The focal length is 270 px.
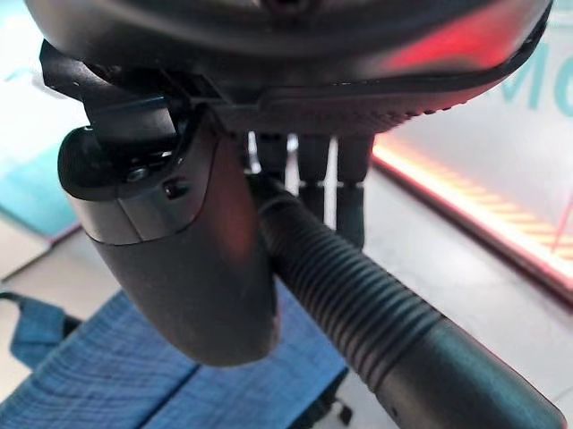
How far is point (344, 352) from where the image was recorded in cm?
6.9

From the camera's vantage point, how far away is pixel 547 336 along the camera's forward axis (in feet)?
1.922

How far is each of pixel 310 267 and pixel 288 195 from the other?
1.36 inches

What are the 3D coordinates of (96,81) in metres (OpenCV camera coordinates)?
(-0.038, -0.028, 0.054)

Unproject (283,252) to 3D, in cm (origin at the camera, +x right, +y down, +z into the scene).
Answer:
(-0.1, 0.9, 8.5)

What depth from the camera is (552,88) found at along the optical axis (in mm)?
435

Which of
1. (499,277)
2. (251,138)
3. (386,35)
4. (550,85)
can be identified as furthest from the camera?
(499,277)

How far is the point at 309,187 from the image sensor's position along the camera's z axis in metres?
0.130

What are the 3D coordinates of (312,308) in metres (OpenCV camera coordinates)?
(0.007, 0.024, 0.076)

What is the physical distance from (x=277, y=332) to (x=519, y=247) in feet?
2.758

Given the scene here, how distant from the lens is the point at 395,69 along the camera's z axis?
55 millimetres

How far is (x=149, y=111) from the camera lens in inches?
2.20

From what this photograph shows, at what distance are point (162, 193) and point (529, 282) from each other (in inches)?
34.83

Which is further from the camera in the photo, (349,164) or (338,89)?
(349,164)

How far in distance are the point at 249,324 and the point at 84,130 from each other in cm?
6.5

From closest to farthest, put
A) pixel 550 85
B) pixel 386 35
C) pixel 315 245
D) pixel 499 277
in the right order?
1. pixel 386 35
2. pixel 315 245
3. pixel 550 85
4. pixel 499 277

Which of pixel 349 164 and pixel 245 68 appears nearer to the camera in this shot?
pixel 245 68

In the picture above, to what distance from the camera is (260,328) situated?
8.4 centimetres

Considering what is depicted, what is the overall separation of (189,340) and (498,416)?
71mm

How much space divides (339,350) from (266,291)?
0.089ft

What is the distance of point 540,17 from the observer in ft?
0.183

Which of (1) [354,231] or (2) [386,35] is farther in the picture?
(1) [354,231]

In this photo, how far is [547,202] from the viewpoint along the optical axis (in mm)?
584
